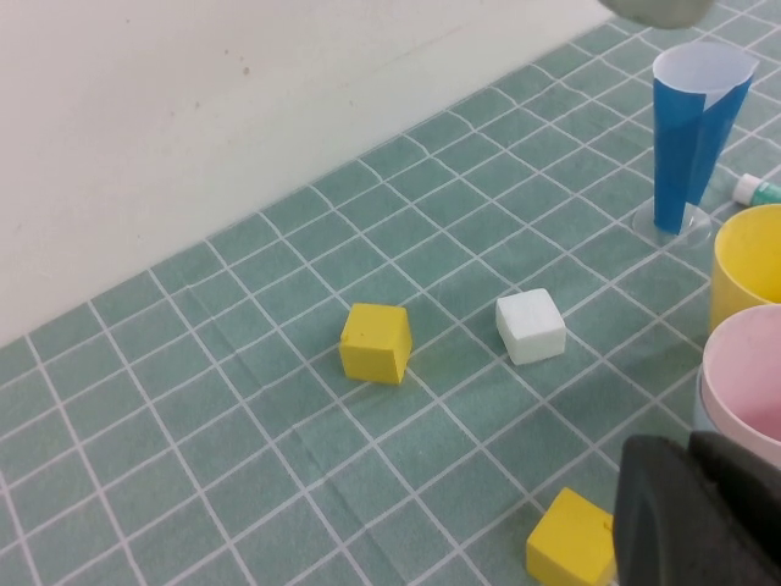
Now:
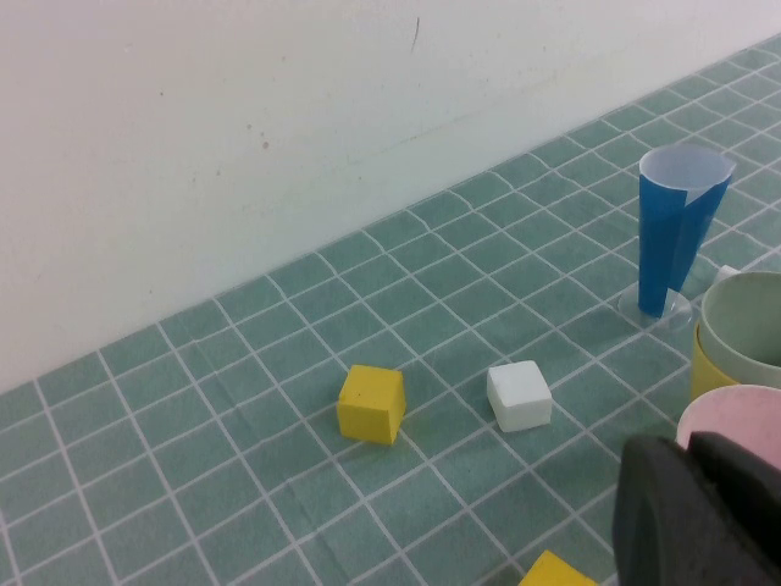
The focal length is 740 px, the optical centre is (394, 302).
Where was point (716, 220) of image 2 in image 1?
[736, 125]
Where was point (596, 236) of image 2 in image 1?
[606, 150]
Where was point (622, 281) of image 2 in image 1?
[637, 197]
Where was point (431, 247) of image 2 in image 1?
[431, 172]
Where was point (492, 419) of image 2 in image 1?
[503, 352]
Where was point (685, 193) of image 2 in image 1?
[703, 96]
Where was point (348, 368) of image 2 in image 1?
[350, 306]
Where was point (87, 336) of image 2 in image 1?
[76, 287]
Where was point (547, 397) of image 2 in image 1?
[560, 326]
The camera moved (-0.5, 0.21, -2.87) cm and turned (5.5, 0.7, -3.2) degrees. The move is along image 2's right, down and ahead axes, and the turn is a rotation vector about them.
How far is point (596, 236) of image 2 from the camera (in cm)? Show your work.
Same point in image 1: (606, 150)
Lens distortion: small
Without the rotation = (606, 150) rotated by (-5.5, -0.7, 3.2) degrees = (599, 235)
Parallax in x = 599 - 596 = 3 px, too small to triangulate
Estimated depth ≈ 65.5 cm
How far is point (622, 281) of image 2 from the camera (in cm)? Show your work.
Same point in image 1: (637, 197)
Lens distortion: small
Without the rotation = (637, 197) rotated by (-5.5, -0.7, 3.2) degrees = (629, 282)
Parallax in x = 629 - 622 = 7 px, too small to triangulate
Estimated depth ≈ 60.5 cm
